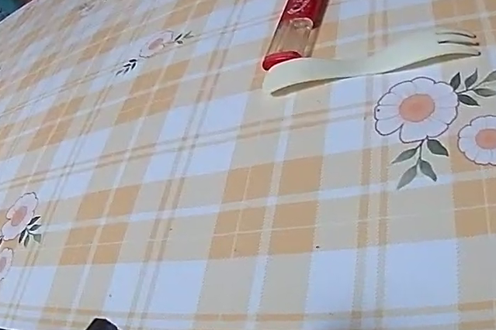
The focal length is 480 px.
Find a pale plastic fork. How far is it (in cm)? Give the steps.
Location: (425, 46)
Edge pixels: (263, 80), (477, 37)
Apparent size = sqrt((477 - 263)**2 + (80 - 37)**2) = 218 px
Actual size ~ 11.5 cm
Distance from the camera = focal length * actual size / apparent size = 480 * 11.5 / 218 = 25.3 cm
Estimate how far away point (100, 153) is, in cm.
28.8
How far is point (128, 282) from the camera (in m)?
0.215
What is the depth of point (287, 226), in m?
0.200
